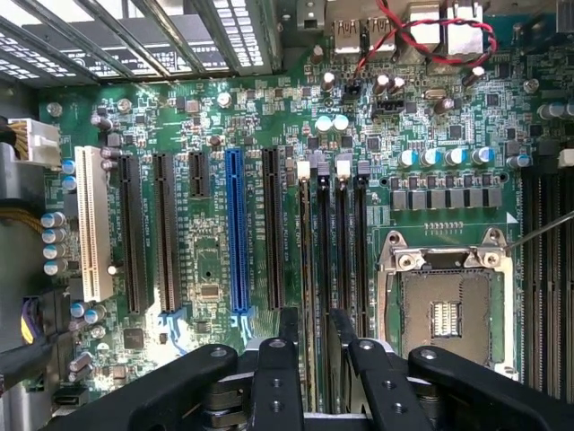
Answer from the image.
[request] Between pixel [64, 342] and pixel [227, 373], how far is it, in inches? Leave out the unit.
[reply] 6.1
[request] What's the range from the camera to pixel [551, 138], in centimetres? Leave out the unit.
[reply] 19.6
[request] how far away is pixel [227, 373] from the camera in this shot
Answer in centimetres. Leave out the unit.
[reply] 9.9
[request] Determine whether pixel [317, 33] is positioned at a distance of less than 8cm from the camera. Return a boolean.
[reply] false
